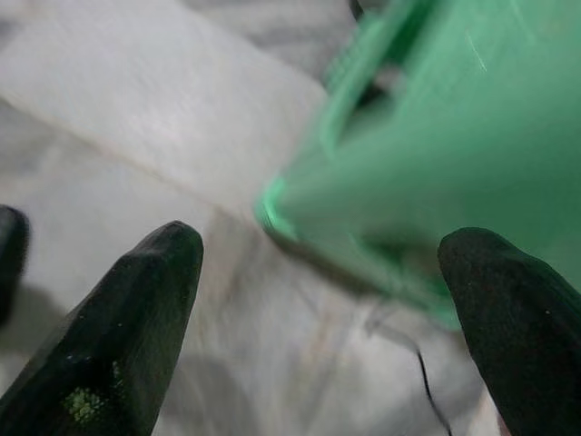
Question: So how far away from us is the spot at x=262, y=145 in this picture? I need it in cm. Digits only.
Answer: 67.2

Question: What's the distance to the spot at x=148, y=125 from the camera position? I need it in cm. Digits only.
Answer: 64.3

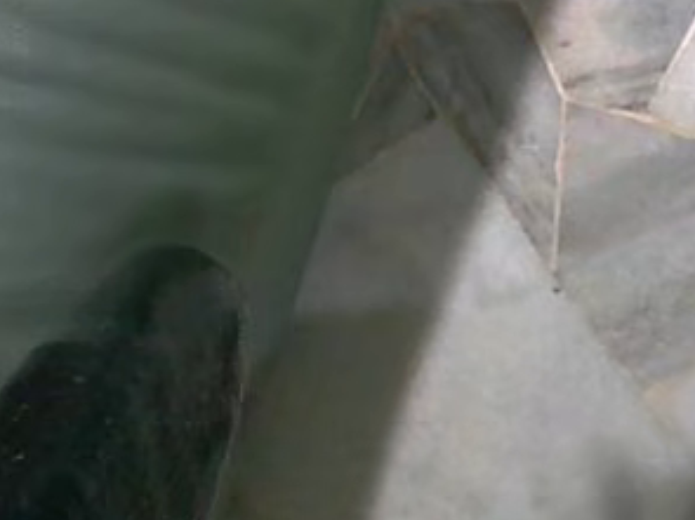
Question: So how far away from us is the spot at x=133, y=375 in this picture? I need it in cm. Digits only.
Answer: 8.0

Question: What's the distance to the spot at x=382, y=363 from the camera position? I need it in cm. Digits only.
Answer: 72.4

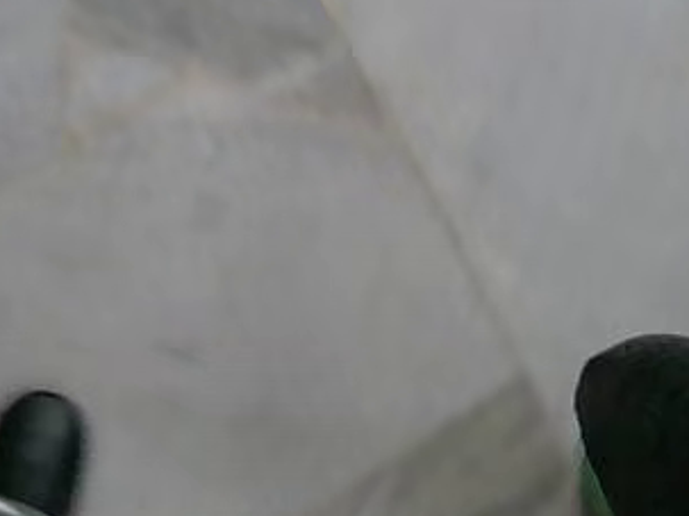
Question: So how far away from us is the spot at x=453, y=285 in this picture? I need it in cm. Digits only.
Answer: 72.7

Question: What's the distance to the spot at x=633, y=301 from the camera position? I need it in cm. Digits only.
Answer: 77.5

